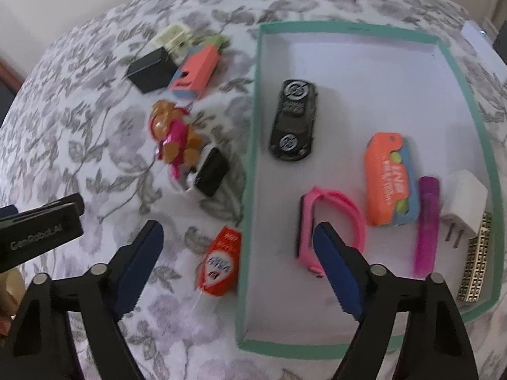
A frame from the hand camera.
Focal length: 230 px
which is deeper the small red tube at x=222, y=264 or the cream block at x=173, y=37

The cream block.

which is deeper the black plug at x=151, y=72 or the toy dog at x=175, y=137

The black plug.

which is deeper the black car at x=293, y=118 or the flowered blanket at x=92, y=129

The flowered blanket.

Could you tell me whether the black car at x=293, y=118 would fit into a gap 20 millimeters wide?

No.

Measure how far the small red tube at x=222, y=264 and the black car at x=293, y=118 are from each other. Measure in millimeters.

119 millimeters.

